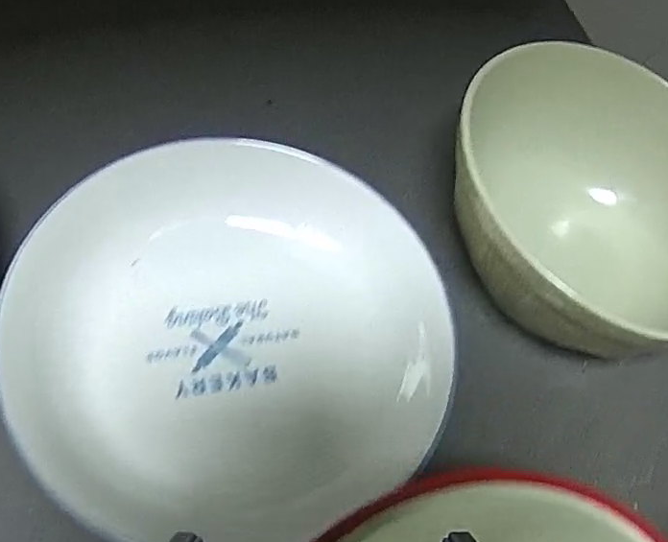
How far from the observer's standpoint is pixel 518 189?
333 millimetres

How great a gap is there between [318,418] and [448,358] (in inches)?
2.16

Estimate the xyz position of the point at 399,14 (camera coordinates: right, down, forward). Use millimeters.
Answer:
(39, -153, 403)

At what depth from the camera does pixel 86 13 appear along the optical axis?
0.363 m

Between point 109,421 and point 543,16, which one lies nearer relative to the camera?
point 109,421

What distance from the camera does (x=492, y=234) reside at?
0.254 m

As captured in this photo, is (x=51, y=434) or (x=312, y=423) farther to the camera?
(x=312, y=423)

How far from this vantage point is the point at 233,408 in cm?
26.4

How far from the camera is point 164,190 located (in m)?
0.286

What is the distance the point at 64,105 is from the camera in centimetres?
32.8

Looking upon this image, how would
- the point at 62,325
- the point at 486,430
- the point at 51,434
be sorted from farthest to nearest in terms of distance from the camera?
the point at 486,430 > the point at 62,325 > the point at 51,434

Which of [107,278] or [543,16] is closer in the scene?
[107,278]

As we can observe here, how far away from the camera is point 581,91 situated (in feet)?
1.038

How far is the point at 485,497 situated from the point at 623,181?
0.206 metres

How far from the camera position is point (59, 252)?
0.260 metres

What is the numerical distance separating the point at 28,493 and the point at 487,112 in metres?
0.239

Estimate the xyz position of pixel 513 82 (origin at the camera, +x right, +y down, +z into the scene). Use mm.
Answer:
(79, -85, 301)

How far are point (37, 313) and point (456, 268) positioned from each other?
180 millimetres

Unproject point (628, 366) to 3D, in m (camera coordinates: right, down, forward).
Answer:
(0.138, 0.042, 0.312)

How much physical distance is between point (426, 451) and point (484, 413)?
0.173 feet

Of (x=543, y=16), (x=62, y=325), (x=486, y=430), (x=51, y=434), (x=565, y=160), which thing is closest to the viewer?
(x=51, y=434)

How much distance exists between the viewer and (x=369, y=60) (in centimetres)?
37.8

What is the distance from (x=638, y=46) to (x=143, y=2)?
1.412 ft
